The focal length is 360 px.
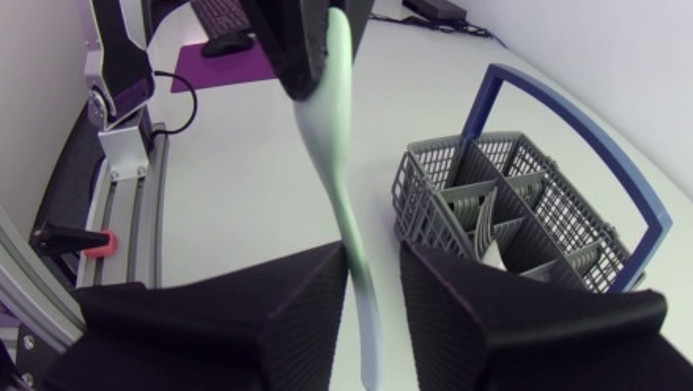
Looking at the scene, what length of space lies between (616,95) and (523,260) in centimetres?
62.2

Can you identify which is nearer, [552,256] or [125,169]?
[552,256]

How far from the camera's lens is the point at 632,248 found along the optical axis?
393 millimetres

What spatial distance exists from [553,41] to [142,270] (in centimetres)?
97.8

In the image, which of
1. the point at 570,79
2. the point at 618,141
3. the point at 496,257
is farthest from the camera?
the point at 570,79

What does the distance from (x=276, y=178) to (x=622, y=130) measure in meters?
0.740

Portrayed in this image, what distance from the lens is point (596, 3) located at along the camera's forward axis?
1.936 ft

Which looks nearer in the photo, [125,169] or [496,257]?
[496,257]

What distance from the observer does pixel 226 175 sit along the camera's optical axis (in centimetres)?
46.3

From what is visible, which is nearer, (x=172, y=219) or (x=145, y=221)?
(x=145, y=221)

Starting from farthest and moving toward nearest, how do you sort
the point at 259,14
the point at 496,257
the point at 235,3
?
the point at 235,3, the point at 496,257, the point at 259,14

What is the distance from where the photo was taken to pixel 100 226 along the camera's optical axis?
1.098 ft

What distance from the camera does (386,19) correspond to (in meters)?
0.983

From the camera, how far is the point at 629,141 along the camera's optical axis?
2.008 feet

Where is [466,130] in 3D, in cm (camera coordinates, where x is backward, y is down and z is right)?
(-34.6, -6.5, 12.2)

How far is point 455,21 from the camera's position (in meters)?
1.001

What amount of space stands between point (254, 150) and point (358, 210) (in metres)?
0.183

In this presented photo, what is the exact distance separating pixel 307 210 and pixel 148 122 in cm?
24.7

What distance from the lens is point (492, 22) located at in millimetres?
951

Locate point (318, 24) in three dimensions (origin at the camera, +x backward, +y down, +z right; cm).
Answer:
(-6.7, -3.5, -0.6)

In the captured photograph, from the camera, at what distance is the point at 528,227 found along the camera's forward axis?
0.282m

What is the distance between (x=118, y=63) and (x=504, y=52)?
948mm

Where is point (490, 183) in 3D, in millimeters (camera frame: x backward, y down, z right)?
(-318, -9, 135)
